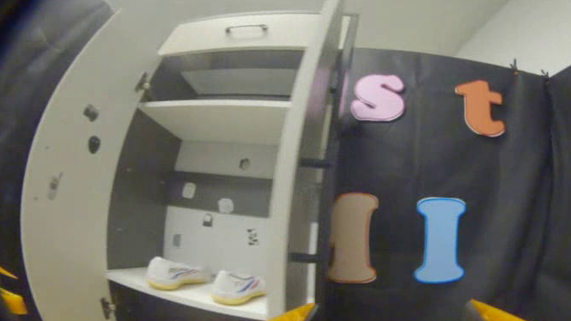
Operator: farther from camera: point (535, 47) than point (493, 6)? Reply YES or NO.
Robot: NO
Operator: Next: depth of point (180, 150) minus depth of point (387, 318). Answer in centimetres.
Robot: roughly 21.3 centimeters
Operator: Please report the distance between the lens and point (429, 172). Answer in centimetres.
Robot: roughly 79.2 centimeters
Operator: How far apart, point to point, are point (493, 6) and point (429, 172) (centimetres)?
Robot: roughly 182.1 centimeters
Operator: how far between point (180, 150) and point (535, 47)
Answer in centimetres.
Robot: roughly 174.1 centimeters
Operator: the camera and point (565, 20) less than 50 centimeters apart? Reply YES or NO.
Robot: NO
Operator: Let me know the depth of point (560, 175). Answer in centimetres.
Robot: roughly 62.3 centimeters
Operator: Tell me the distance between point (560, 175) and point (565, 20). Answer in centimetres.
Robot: roughly 95.8 centimeters
